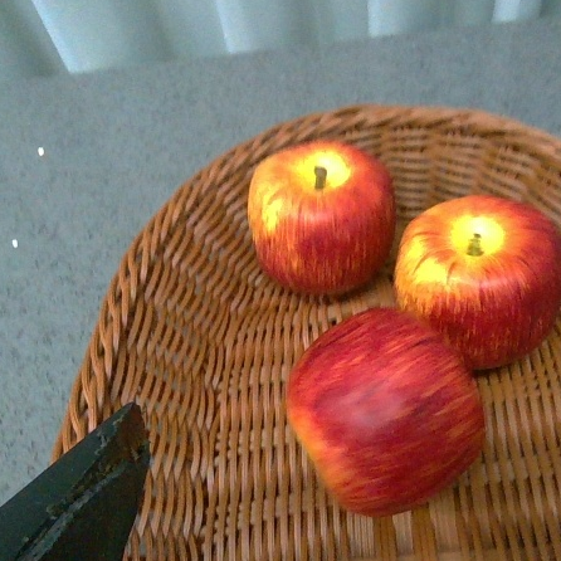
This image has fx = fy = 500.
Quick one: depth of the apple at [384, 408]?
A: 9 in B: 13 in C: 20 in D: 6 in
D
How far to go forward till I'm level with the wicker basket at [196, 340]?
A: 2 in B: 5 in C: 1 in
B
For this frame, decide whether the end effector is aligned with the apple at [384, 408] to within 1.1 in.
A: Yes B: No
B
How much left-right adjustment before the fingers are lined up with the wicker basket at [196, 340]?
A: left 2 in B: right 2 in
A
